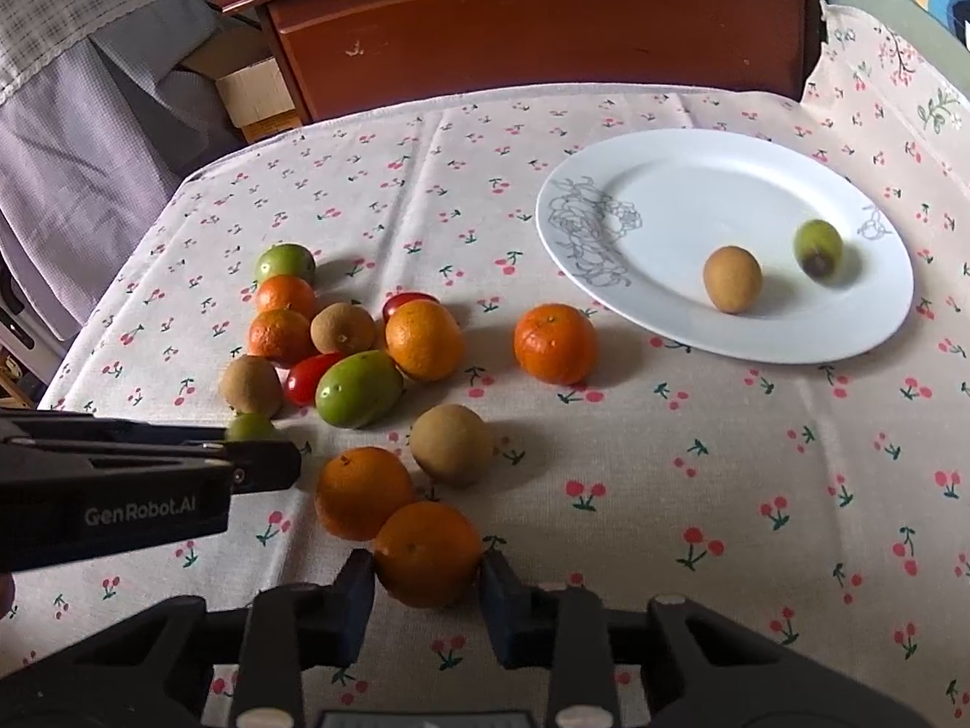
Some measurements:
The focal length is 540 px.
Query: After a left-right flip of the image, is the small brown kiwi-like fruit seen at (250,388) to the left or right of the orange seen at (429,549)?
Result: Right
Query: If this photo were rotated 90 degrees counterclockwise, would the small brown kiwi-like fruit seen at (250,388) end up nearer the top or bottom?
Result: Bottom
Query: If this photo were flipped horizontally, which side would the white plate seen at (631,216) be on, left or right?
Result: Left
